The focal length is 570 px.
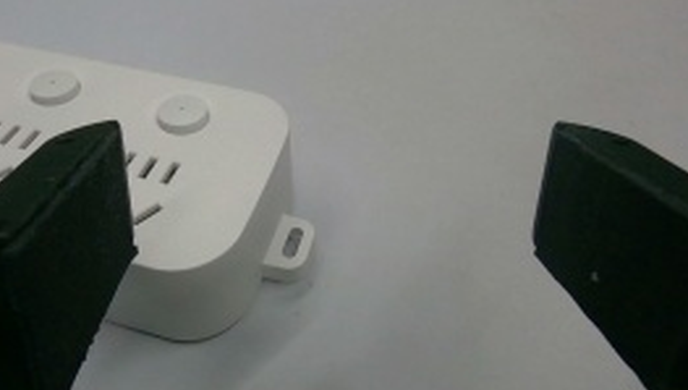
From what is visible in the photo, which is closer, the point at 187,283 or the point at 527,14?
the point at 187,283

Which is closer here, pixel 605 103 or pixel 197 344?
pixel 197 344

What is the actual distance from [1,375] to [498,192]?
6.15 inches

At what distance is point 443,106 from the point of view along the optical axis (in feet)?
0.732

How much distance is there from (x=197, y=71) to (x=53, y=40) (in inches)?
2.71

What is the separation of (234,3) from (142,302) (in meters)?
0.175

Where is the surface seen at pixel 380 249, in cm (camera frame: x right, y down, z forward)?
(1.1, 1.6, 17.3)

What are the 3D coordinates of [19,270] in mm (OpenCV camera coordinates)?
(-41, 10, 68)

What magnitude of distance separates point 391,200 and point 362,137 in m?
0.032

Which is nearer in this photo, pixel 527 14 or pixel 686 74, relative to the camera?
pixel 686 74

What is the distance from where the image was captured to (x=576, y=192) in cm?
9.8

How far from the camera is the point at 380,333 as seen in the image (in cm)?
15.4

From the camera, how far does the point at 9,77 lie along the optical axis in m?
0.165

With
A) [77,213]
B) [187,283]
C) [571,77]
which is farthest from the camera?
[571,77]

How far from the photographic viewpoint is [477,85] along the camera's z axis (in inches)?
9.18

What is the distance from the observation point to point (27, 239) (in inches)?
2.75

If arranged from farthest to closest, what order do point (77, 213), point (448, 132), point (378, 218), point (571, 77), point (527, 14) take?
point (527, 14)
point (571, 77)
point (448, 132)
point (378, 218)
point (77, 213)

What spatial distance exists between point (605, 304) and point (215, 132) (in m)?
0.106

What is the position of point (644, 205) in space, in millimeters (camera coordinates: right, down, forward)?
(42, 1, 84)

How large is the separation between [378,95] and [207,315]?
0.119 metres

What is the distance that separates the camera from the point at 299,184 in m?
0.189

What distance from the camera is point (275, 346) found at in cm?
14.9

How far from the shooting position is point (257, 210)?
14.2cm
